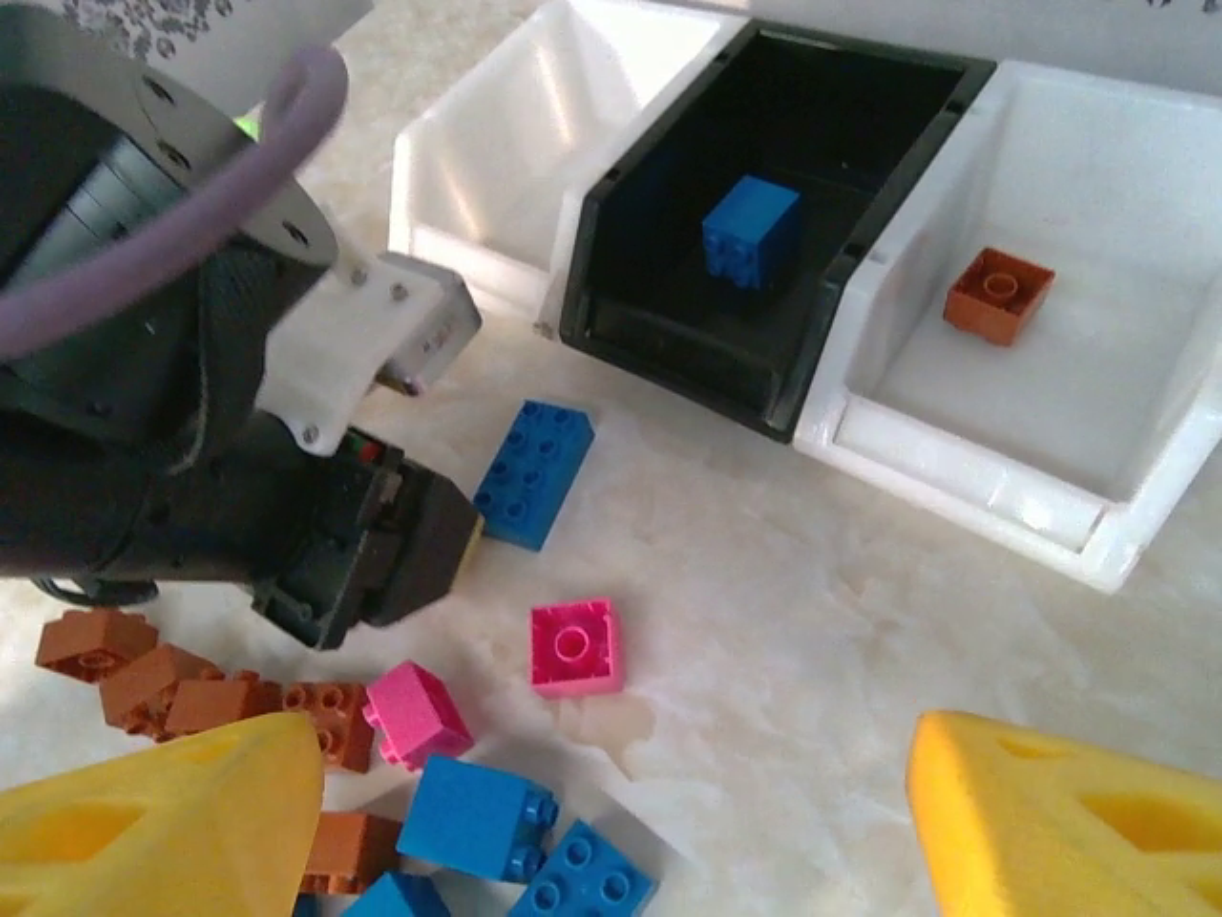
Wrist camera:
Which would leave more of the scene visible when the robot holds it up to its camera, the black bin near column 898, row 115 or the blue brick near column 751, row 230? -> the blue brick
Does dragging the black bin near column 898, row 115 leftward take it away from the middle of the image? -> no
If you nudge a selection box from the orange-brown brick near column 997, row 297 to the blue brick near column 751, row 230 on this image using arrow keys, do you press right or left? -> left
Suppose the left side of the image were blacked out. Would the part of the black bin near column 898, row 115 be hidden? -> no
